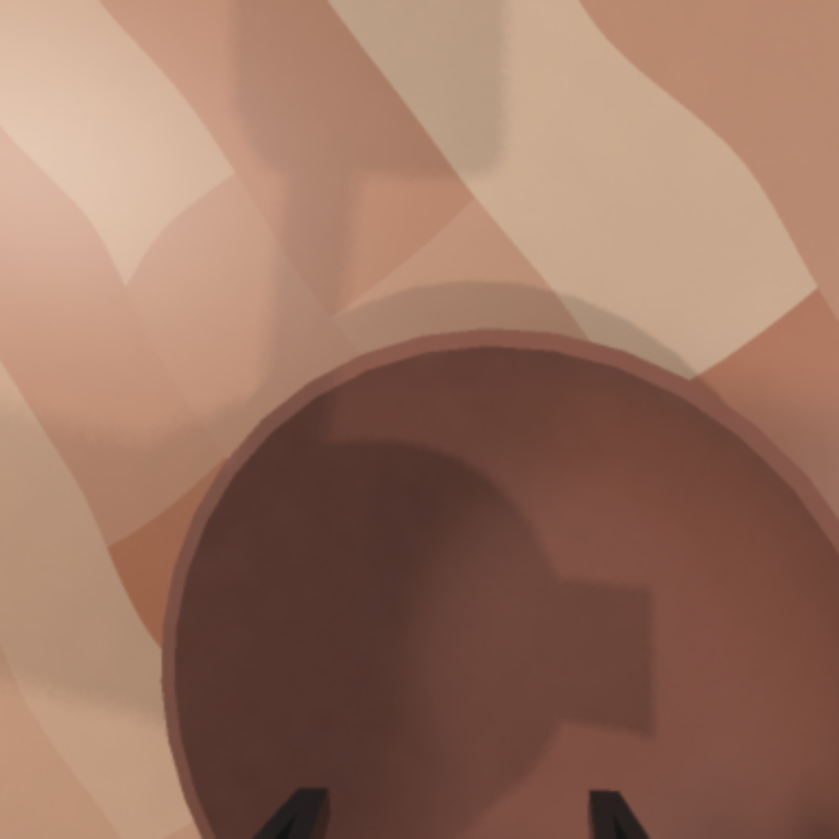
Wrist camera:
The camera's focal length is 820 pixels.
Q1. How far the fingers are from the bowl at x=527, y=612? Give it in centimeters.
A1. Roughly 5.1 centimeters.

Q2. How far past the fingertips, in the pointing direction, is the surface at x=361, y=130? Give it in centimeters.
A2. 8.9 centimeters from the fingertips.

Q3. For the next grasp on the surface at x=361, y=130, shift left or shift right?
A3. Left, that's it.

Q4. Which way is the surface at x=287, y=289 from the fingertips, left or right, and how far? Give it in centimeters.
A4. For the surface at x=287, y=289: 4.5 centimeters left.

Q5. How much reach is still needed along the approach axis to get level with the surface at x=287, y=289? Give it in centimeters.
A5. Approx. 8.4 centimeters.

